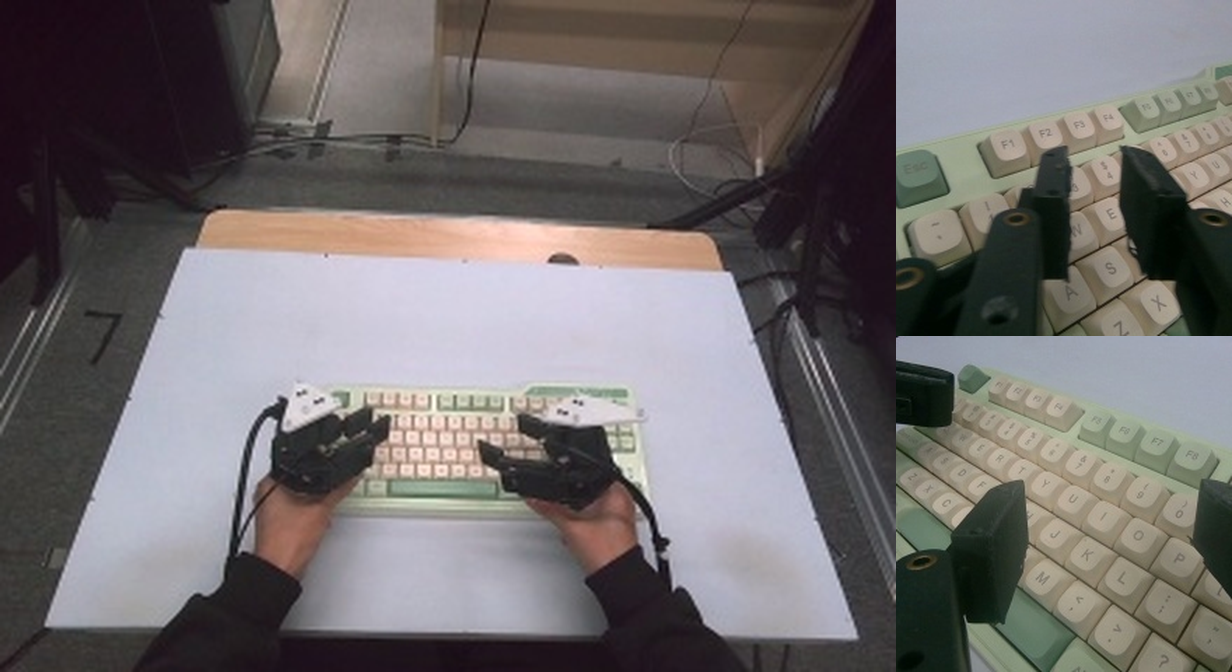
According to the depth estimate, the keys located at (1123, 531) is 131 millimetres from the camera.
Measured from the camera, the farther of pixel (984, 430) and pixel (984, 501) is pixel (984, 430).
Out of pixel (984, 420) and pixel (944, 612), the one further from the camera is pixel (984, 420).
